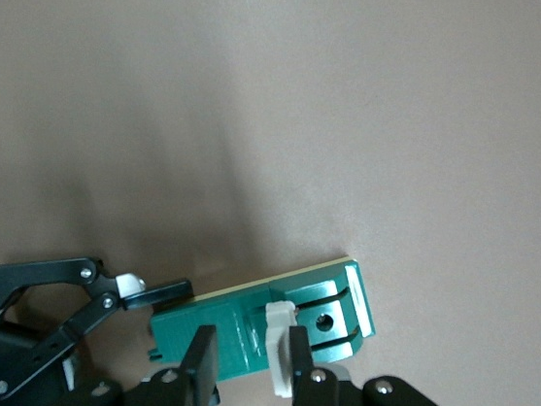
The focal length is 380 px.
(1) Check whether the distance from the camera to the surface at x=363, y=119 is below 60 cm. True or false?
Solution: True
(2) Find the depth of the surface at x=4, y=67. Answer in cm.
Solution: Around 23.1 cm
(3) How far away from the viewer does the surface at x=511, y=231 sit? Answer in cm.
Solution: Around 24.0 cm
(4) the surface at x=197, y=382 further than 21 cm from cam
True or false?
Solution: False
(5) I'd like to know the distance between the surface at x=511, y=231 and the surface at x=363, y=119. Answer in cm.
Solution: Around 12.0 cm
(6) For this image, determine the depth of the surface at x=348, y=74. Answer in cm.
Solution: Around 23.9 cm
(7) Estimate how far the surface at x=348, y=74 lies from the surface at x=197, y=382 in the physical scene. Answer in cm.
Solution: Around 19.6 cm
